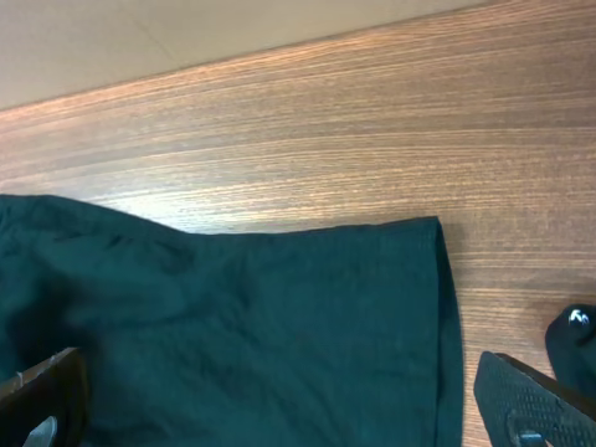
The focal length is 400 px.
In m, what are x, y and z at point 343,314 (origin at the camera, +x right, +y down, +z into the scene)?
(0.035, 0.070, 0.312)

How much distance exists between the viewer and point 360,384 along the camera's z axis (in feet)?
0.97

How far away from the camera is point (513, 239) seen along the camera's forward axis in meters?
0.29

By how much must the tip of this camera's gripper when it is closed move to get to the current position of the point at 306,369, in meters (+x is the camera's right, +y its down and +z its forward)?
(0.008, 0.078, 0.216)

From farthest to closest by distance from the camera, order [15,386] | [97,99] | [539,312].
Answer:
[97,99] > [539,312] > [15,386]

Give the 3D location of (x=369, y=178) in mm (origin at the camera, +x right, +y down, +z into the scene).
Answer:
(59, -38, 337)

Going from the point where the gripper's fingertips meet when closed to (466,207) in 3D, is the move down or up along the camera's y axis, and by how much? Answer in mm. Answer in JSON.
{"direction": "up", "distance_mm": 46}

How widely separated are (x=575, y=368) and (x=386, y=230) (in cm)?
14.8

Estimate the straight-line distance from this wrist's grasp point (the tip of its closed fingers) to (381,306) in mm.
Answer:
221

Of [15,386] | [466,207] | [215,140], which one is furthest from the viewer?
[215,140]

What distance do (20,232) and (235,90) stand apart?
270 mm

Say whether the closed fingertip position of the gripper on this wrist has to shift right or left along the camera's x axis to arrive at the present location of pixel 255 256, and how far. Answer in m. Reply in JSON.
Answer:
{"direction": "left", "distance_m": 0.035}

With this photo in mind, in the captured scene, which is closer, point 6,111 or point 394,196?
point 394,196

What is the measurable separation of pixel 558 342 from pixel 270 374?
7.98 inches

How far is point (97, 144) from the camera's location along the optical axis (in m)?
0.44

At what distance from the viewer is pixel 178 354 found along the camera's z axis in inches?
13.61

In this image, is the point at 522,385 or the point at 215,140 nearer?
the point at 522,385

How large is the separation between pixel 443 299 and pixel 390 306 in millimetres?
38

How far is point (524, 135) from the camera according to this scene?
1.014ft

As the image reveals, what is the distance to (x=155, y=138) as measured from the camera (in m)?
0.42

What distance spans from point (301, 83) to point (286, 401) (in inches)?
10.95

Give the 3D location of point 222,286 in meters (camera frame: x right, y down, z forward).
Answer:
(-0.065, 0.054, 0.349)

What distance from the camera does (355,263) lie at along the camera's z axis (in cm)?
31.8

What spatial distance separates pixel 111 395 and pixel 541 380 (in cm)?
37.0

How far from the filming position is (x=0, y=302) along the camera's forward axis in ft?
1.31

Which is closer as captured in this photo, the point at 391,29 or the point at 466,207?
the point at 466,207

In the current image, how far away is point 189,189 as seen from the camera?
387 mm
